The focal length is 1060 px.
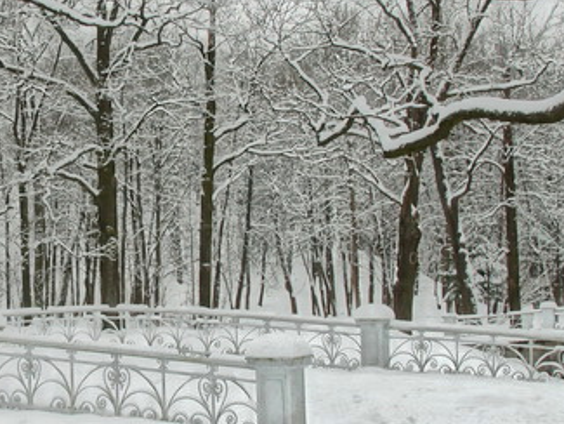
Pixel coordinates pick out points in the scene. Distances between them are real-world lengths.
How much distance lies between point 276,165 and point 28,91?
14.5 meters

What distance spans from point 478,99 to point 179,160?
20476 millimetres

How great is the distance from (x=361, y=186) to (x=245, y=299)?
686cm

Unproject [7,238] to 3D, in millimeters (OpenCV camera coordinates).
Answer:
(-7773, 795, 29520)

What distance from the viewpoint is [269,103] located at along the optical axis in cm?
2380

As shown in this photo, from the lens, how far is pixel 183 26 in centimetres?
2240

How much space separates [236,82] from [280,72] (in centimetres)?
155

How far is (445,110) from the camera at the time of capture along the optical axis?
483 inches

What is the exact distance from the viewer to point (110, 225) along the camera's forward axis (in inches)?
748

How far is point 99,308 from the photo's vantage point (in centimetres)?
1532

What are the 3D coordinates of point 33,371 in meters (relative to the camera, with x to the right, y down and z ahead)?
(-2.34, 1.51, 9.91)

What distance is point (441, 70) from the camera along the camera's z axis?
22918 mm

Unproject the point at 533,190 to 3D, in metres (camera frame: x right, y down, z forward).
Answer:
(7.10, -0.70, 33.13)

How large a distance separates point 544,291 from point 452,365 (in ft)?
90.2

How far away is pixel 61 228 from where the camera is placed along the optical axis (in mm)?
31435

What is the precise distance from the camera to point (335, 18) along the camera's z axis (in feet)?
83.1

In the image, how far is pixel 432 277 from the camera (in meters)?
42.3

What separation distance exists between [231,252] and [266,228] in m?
11.0
